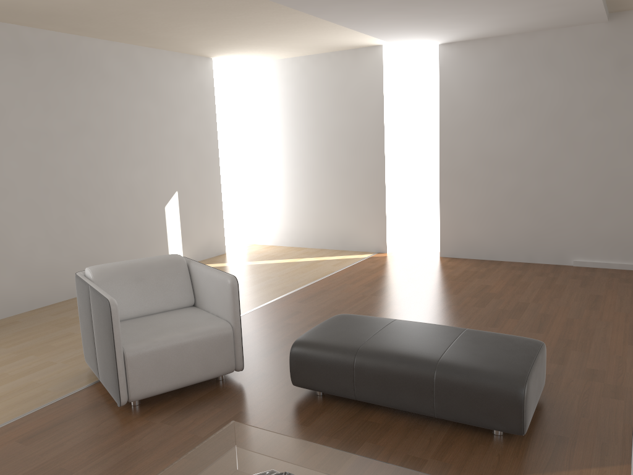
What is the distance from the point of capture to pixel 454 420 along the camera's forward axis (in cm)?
267

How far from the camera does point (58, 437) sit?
2806 millimetres

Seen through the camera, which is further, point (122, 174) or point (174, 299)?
point (122, 174)

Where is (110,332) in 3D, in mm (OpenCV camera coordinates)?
(-1097, 507, 2926)

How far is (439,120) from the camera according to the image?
649 centimetres

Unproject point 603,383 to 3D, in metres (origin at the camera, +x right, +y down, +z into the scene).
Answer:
(1.65, 0.84, 3.16)

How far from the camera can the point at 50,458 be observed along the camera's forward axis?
261 centimetres

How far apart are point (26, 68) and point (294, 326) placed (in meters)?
3.41

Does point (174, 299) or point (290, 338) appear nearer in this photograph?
point (174, 299)

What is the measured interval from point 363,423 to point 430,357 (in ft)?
1.60

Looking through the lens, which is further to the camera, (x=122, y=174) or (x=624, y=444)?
(x=122, y=174)

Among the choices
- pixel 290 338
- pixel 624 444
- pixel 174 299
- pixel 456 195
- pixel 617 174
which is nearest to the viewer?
pixel 624 444

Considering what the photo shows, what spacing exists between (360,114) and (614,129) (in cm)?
287

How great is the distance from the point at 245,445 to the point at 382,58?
18.4ft

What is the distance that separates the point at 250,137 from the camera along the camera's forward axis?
7907 millimetres

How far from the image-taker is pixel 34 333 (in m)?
4.49

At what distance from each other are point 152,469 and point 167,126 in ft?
15.7

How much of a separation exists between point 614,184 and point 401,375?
13.6ft

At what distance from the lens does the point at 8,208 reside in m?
4.93

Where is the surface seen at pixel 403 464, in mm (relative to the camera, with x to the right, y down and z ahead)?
(390, 1013, 2444)

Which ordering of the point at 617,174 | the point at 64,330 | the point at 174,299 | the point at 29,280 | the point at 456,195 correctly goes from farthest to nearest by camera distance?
the point at 456,195 → the point at 617,174 → the point at 29,280 → the point at 64,330 → the point at 174,299

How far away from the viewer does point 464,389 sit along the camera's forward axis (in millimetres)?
2601

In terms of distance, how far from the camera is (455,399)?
104 inches
